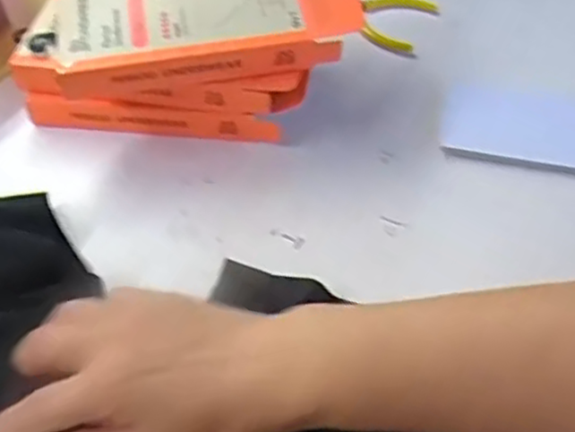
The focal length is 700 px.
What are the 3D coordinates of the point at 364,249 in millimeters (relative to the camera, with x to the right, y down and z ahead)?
(50, 21, 467)

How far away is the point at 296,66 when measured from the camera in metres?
0.485

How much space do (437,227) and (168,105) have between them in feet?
0.680

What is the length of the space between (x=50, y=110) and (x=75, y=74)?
2.65 inches

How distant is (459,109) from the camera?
0.541 metres

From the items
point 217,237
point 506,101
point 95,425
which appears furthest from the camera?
point 506,101

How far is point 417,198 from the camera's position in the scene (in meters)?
0.492

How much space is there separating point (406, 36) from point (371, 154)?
0.201 metres

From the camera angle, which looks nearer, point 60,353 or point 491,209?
point 60,353

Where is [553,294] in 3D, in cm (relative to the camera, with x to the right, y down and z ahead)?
(12.0, 3.5, 33.2)

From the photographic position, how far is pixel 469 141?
520 millimetres

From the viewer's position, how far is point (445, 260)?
47.3 cm

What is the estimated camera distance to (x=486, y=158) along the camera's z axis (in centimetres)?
51.4

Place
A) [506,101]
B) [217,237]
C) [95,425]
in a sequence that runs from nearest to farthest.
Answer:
[95,425] < [217,237] < [506,101]

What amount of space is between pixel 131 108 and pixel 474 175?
0.827ft

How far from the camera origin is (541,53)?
749 millimetres

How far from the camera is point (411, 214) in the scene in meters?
0.483

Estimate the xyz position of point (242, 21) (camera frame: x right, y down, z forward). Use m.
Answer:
(-0.031, -0.134, 0.478)

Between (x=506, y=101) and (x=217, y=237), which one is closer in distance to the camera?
(x=217, y=237)

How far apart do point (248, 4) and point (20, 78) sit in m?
0.177

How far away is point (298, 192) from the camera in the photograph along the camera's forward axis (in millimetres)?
492

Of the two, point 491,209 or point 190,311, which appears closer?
point 190,311

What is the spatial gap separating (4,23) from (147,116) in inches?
6.50
